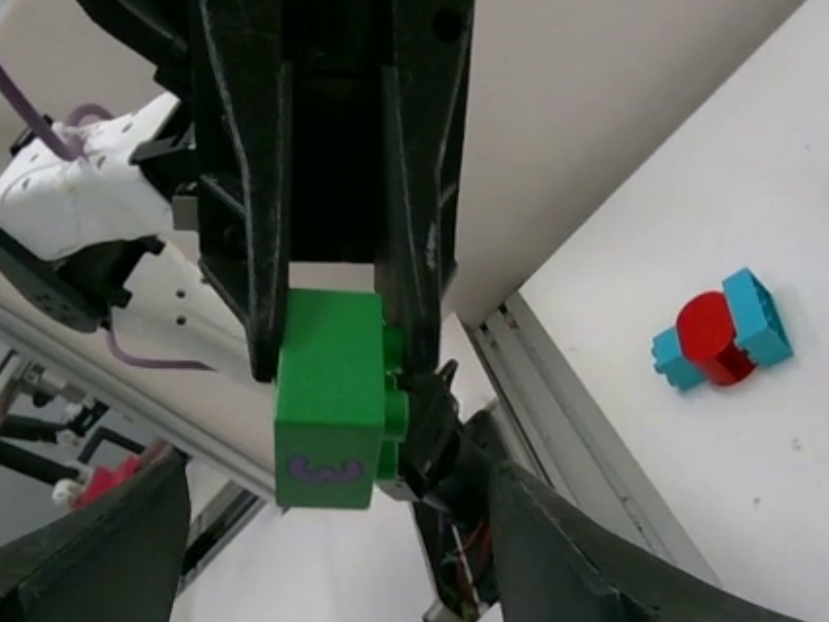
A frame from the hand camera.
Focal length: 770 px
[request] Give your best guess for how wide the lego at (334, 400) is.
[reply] ~1.0 in
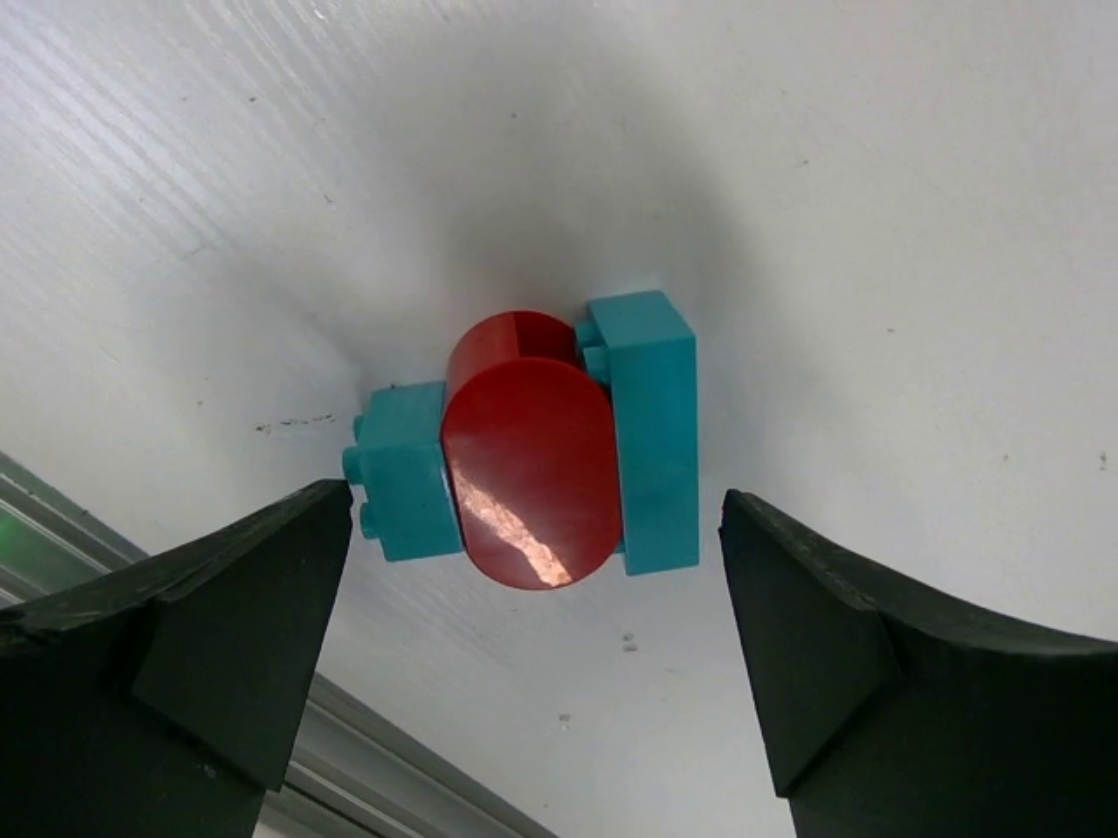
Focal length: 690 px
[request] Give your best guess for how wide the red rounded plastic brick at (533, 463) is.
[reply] ~1.5 in
